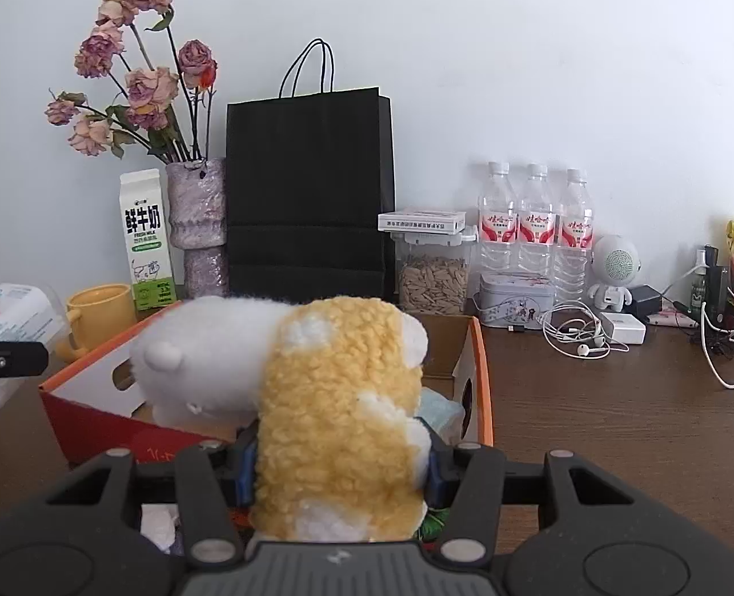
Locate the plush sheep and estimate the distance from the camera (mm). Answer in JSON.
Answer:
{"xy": [334, 411], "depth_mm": 106}

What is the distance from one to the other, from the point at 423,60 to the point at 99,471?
2.286 feet

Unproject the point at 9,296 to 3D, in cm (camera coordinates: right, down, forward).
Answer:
(-20.5, -0.5, 18.0)

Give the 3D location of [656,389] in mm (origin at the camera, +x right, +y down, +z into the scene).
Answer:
(328, 96, 390)

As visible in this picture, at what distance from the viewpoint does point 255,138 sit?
602 mm

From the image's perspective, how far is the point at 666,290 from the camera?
596 mm

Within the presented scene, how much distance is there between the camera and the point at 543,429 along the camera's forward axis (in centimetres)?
34.0

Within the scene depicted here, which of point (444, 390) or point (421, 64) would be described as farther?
point (421, 64)

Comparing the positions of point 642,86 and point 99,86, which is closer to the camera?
point 642,86

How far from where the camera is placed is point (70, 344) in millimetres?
422

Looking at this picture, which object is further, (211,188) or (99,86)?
(99,86)

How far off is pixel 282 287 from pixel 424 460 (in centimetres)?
57.2

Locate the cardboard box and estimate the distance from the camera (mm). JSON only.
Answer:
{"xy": [477, 365], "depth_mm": 313}

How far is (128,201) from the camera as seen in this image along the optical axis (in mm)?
596

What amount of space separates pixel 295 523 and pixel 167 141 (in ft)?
2.25

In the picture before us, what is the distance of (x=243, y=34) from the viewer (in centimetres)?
64.4

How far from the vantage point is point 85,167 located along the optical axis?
797 mm

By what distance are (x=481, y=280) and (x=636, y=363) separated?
0.813ft

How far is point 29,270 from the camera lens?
3.090 feet
